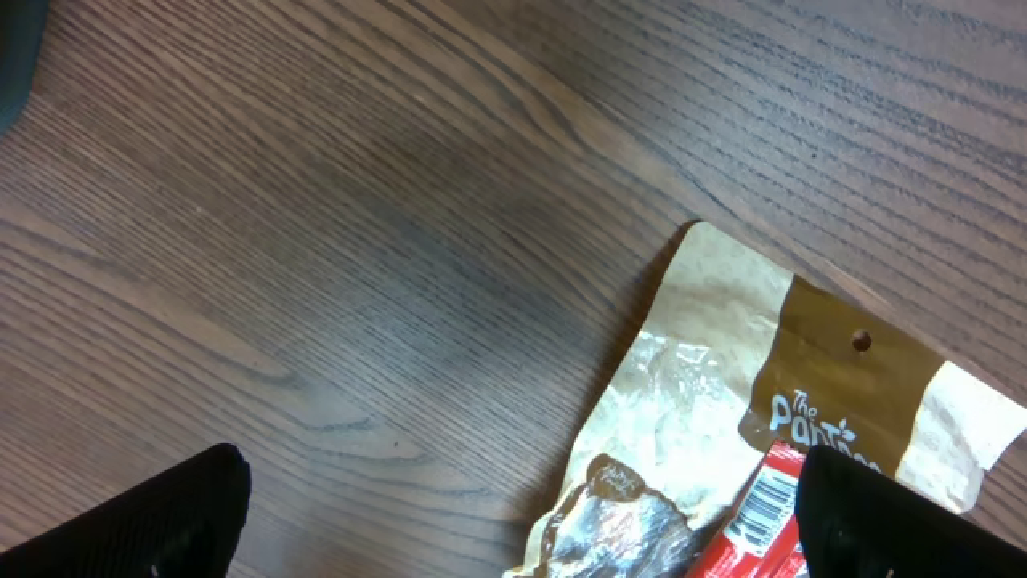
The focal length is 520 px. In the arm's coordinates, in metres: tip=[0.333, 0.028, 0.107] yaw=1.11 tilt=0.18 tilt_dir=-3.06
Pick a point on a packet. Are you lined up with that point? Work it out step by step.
Packet: pixel (761, 363)
Where the gripper would land: (542, 290)
Gap right in the image ≈ 0.080 m
Gap up in the image ≈ -0.019 m
Image right, in the arm's axes = (cos(yaw), sin(yaw)) = (cos(1.11), sin(1.11)) = (0.445, 0.896)
Image up, in the arm's axes = (-sin(yaw), cos(yaw)) = (-0.896, 0.445)
Move = gap right * image right + gap up * image up = 0.080 * (0.445, 0.896) + (-0.019) * (-0.896, 0.445) = (0.053, 0.063) m
Target = tip + move = (0.333, 0.028) + (0.053, 0.063) = (0.386, 0.091) m
Distance to move = sqrt(0.053^2 + 0.063^2) = 0.082 m
Lined up (within 0.02 m)? 0.082 >= 0.02, so no
